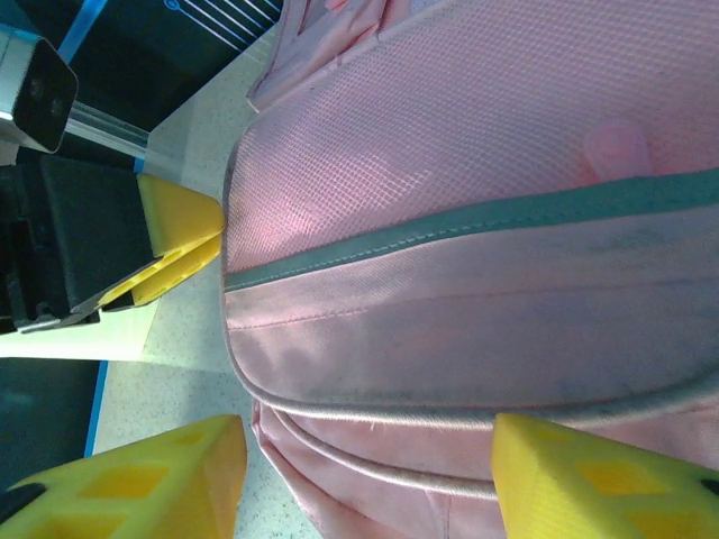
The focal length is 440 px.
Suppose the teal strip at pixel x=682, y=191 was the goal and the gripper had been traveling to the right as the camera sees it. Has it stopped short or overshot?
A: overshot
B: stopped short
B
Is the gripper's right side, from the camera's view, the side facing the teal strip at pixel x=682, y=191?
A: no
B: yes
B
